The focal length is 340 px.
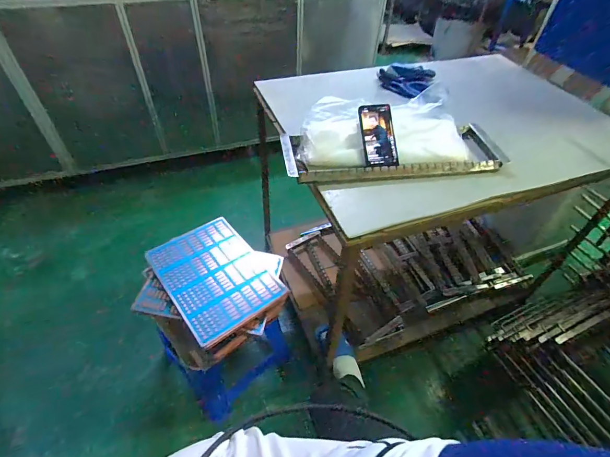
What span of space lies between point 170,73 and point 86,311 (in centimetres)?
121.2

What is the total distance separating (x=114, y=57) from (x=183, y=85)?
1.038 ft

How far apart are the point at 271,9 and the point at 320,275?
4.470 feet

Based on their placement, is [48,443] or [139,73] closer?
[48,443]

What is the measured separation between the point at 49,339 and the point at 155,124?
1123mm

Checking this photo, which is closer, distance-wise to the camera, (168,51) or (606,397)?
(606,397)

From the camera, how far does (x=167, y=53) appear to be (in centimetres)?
164.2

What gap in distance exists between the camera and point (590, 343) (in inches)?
20.71

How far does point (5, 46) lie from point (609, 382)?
2123 millimetres

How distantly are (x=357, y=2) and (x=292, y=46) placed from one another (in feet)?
1.720

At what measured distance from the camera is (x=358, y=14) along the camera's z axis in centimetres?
202.3

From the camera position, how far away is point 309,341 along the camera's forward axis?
1.305 metres

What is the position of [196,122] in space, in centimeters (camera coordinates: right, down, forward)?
(-59.7, -58.5, 186.9)

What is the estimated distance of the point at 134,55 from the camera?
1.579 meters

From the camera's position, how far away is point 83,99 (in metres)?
1.599

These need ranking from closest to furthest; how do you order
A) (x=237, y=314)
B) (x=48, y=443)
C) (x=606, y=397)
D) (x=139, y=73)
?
(x=606, y=397) < (x=237, y=314) < (x=48, y=443) < (x=139, y=73)

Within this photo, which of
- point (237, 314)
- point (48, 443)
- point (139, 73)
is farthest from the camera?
point (139, 73)

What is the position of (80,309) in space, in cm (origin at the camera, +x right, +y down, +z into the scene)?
(-103.7, 37.5, 156.8)

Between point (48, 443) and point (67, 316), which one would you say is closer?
point (48, 443)

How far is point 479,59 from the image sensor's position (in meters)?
1.610

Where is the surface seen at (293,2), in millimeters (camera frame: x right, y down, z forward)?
(-56, -1123, 1686)

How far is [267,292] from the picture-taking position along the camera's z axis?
866mm

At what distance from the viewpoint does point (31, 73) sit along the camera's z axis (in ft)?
4.795
